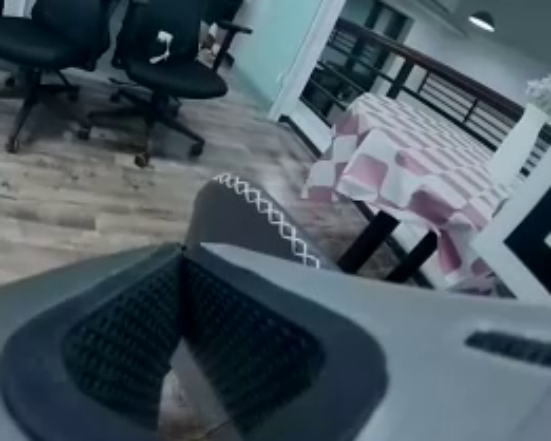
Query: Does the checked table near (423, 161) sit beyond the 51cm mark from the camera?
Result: Yes
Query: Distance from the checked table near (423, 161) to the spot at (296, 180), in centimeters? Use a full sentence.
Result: The actual distance between the spot at (296, 180) and the checked table near (423, 161) is close to 133.9cm.
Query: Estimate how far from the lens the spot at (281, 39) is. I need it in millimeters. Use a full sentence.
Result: The distance from the camera to the spot at (281, 39) is 2464mm.
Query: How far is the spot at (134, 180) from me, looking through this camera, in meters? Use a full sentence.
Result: The range from the camera to the spot at (134, 180) is 1.335m.
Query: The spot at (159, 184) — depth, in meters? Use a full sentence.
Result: The spot at (159, 184) has a depth from the camera of 1.403m.
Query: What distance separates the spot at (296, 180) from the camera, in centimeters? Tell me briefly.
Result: The spot at (296, 180) sits 205.6cm from the camera.
